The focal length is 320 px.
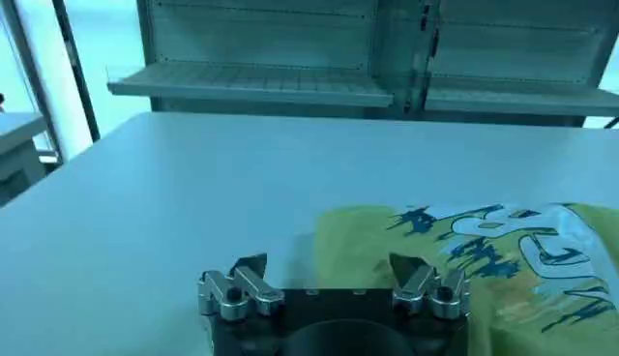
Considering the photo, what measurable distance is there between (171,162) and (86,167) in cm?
9.8

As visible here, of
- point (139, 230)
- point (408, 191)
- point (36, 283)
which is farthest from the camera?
point (408, 191)

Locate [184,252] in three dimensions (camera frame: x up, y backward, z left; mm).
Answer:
(-60, -273, 108)

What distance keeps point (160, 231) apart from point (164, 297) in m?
0.084

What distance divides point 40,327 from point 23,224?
5.41 inches

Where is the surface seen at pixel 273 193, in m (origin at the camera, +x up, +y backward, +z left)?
(-0.014, -0.372, 0.043)

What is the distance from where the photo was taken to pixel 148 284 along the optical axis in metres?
0.237

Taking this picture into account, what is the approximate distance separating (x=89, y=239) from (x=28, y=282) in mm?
54

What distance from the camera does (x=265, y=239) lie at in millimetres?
296

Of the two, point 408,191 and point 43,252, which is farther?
point 408,191

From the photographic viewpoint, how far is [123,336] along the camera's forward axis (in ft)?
0.651

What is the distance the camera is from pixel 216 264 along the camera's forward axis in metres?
0.261

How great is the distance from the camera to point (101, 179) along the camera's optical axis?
37.2 cm

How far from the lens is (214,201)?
1.142ft

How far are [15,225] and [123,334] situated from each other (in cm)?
18.0

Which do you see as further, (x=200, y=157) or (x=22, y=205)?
(x=200, y=157)

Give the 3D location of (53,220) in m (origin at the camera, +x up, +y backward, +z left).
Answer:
(-0.036, -0.297, 0.241)

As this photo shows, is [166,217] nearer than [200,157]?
Yes

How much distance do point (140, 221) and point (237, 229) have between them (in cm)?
9.4

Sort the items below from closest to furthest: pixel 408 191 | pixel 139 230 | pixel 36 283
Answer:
1. pixel 36 283
2. pixel 139 230
3. pixel 408 191

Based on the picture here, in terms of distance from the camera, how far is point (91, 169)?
0.391m

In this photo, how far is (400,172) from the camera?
1.450ft

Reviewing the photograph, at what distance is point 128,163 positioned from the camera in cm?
41.6
